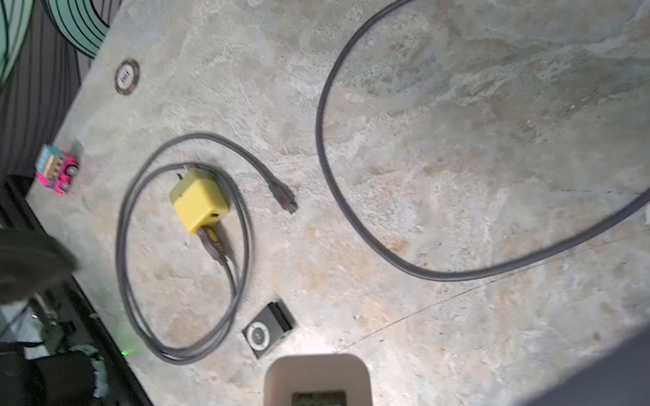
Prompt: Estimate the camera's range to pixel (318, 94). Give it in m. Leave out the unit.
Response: 0.347

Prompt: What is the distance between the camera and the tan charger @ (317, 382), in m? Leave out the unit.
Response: 0.085

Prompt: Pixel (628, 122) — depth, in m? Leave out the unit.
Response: 0.249

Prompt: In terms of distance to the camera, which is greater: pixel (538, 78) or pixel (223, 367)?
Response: pixel (223, 367)

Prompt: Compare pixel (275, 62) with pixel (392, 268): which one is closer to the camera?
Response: pixel (392, 268)

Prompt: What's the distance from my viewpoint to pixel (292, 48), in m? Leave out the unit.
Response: 0.366

